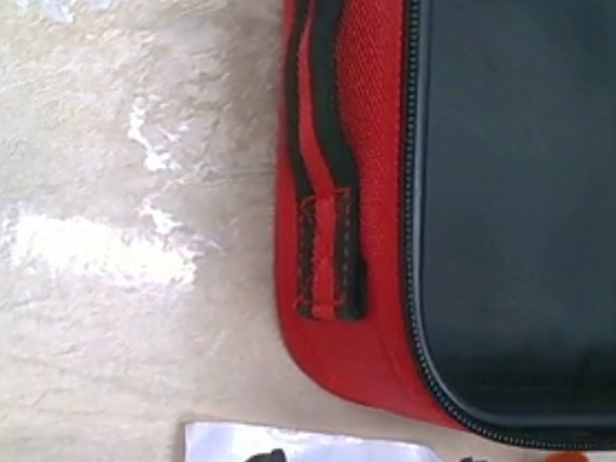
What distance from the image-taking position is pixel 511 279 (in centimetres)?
31.3

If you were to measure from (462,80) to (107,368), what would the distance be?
0.516 ft

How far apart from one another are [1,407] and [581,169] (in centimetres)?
22.1

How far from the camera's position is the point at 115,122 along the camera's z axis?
0.265 m

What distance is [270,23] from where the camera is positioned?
0.286 m

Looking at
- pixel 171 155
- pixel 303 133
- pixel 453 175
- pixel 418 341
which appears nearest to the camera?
pixel 418 341

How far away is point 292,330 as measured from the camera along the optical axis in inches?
10.56

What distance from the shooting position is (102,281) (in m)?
0.259

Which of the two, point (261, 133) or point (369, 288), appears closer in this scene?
point (369, 288)

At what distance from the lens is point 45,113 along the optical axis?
257mm

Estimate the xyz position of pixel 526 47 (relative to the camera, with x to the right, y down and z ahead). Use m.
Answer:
(0.082, -0.068, 0.323)

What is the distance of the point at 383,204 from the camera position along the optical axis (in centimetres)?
21.2

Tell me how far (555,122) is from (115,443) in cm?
19.6

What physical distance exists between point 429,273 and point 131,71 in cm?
11.6

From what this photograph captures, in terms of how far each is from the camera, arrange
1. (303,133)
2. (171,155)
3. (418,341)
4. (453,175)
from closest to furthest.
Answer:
1. (418,341)
2. (303,133)
3. (171,155)
4. (453,175)

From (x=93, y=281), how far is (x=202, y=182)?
0.044 meters

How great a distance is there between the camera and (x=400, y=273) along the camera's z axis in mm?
205

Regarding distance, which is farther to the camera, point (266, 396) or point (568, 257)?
point (568, 257)

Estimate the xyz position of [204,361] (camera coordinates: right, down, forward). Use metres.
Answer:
(-0.032, 0.040, 0.268)

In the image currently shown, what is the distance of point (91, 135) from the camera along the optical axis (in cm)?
26.1

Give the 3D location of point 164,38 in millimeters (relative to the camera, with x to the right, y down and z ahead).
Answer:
(-42, -57, 272)

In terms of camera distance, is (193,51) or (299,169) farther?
(193,51)

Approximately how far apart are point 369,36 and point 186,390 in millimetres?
118
